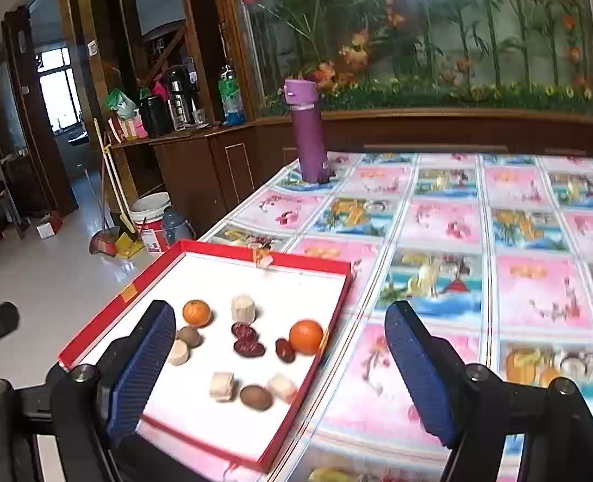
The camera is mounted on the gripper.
Operator: Of the two, pixel (457, 261) and pixel (362, 370), which one is farther back? Reply in plain English.
Robot: Pixel (457, 261) is deeper.
Operator: What is the distance between pixel (177, 46) and pixel (362, 370), measured point to point? Reply in plain English.
Robot: Straight line: 2.17 m.
Operator: Can you tell me which is farther away, pixel (458, 339) or pixel (339, 89)? Reply in plain English.
Robot: Looks like pixel (339, 89).
